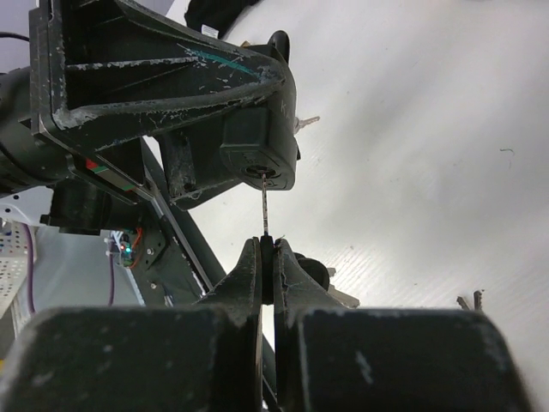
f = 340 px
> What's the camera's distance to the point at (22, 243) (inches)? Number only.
30.6
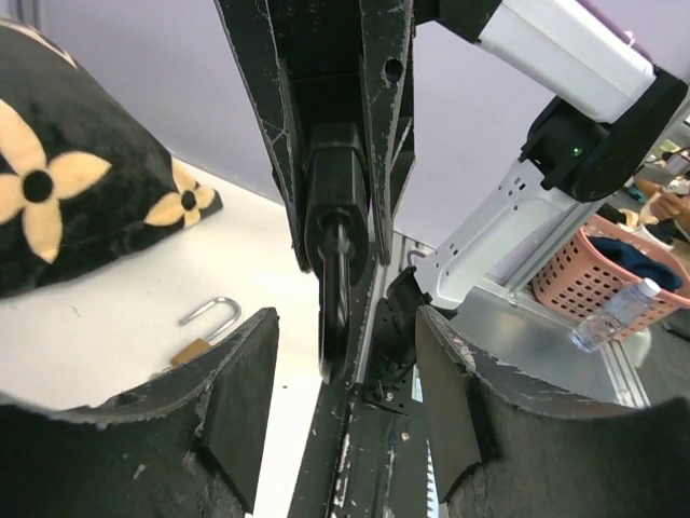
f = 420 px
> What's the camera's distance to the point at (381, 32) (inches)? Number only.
6.5
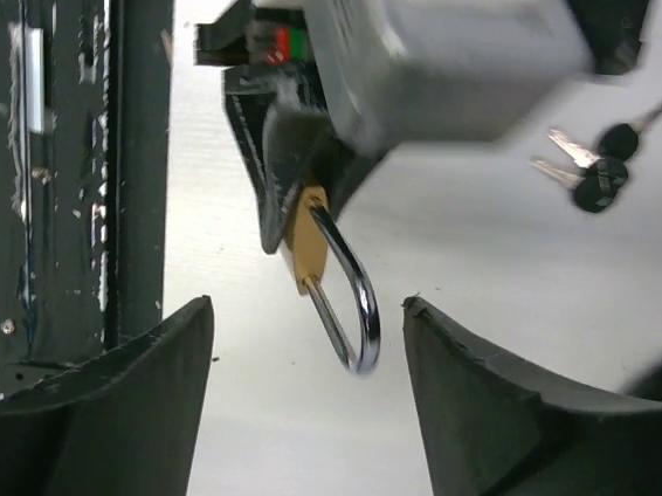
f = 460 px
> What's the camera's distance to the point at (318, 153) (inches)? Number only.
7.1
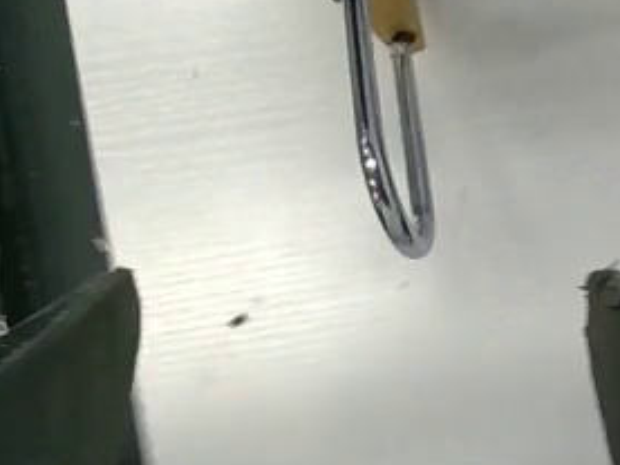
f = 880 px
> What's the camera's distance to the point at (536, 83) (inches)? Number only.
11.3
